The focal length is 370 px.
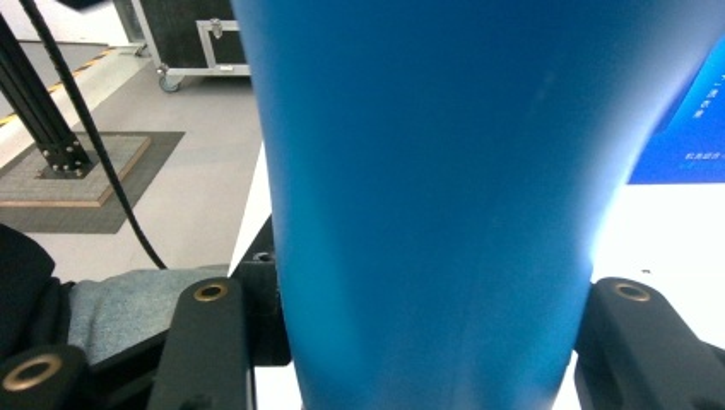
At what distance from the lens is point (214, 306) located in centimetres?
7.0

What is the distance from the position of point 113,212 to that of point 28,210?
26.8 centimetres

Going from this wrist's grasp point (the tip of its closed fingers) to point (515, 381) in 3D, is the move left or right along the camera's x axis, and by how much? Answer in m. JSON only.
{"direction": "right", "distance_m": 0.018}

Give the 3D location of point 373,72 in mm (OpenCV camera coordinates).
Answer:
(1, -14, 40)

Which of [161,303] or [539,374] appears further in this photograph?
[161,303]

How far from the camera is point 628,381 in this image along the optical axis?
5.7 centimetres

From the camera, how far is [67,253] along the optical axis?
3.382ft

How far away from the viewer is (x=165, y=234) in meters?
1.133

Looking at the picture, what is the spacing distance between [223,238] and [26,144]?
39.78 inches

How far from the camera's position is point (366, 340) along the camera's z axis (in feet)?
0.197

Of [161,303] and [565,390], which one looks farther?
[161,303]

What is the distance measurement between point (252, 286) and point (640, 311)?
0.250 feet

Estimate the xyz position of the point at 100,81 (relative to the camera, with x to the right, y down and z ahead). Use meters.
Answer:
(-1.448, -0.682, 2.039)

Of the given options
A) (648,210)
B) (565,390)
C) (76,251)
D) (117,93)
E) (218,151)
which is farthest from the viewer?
(117,93)

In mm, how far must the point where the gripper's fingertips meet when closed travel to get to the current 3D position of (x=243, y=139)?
1563

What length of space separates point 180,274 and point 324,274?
1.119 ft

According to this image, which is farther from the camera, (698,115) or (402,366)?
(698,115)

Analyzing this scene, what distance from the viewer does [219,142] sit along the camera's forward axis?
1.543 metres

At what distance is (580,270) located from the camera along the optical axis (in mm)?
58

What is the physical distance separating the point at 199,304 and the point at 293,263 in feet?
0.077

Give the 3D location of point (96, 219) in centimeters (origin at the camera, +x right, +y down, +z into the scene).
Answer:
(-82.0, 4.7, 114.1)

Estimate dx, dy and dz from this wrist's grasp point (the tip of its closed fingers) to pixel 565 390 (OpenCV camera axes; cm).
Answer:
(9.0, 8.4, 6.7)

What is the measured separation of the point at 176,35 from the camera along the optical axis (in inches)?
70.92

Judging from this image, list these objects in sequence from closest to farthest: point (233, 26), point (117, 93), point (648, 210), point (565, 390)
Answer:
point (565, 390) → point (648, 210) → point (233, 26) → point (117, 93)

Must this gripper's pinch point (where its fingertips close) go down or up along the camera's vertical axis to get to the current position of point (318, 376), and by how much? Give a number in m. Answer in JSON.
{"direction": "down", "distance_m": 0.026}

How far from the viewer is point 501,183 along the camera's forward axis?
0.045 meters

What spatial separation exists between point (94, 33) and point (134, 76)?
77.4 centimetres
